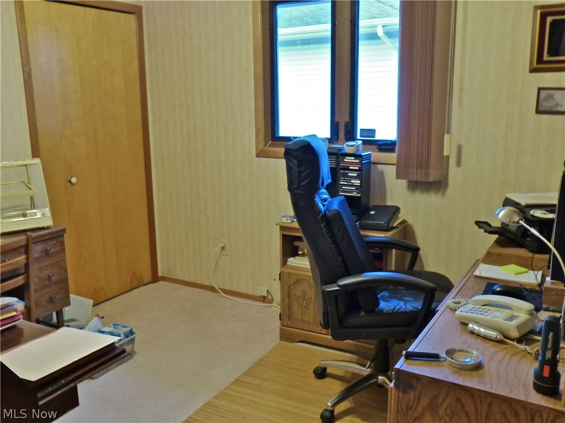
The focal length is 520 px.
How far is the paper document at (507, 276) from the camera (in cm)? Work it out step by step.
Endpoints: (477, 267), (542, 278)
Physical size ≈ 24.8 cm
Size in pixels = √((542 - 477)² + (278 - 267)²) = 66 px
Distance = focal length · physical size / size in pixels = 520 · 24.8 / 66 = 195.4 cm
